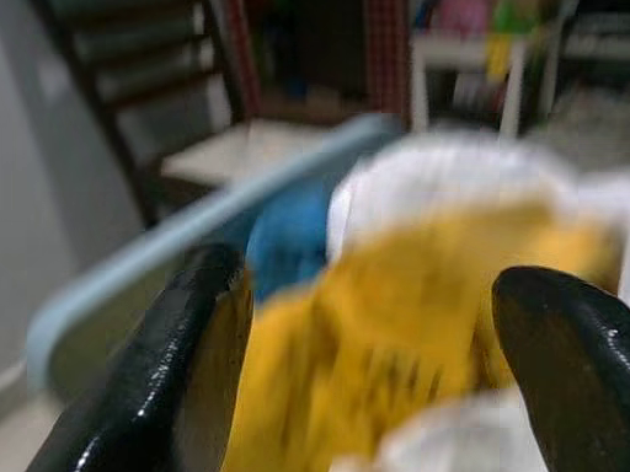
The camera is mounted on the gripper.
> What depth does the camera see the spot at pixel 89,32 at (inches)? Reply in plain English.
The distance between the camera and the spot at pixel 89,32 comes out to 37.3 in.
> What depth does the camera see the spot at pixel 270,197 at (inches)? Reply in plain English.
The distance between the camera and the spot at pixel 270,197 comes out to 14.6 in.
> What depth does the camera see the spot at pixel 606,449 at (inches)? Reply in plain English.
The distance between the camera and the spot at pixel 606,449 comes out to 2.4 in.
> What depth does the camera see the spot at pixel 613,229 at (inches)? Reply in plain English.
The distance between the camera and the spot at pixel 613,229 comes out to 9.2 in.
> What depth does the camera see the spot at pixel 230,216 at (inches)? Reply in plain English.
The distance between the camera and the spot at pixel 230,216 comes out to 13.8 in.
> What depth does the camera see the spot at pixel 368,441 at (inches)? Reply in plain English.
The distance between the camera and the spot at pixel 368,441 comes out to 8.8 in.
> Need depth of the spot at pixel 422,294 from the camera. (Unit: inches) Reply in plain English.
The depth of the spot at pixel 422,294 is 8.8 in.
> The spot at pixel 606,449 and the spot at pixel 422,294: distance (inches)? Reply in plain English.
Measured in 3D, the distance from the spot at pixel 606,449 to the spot at pixel 422,294 is 6.4 in.
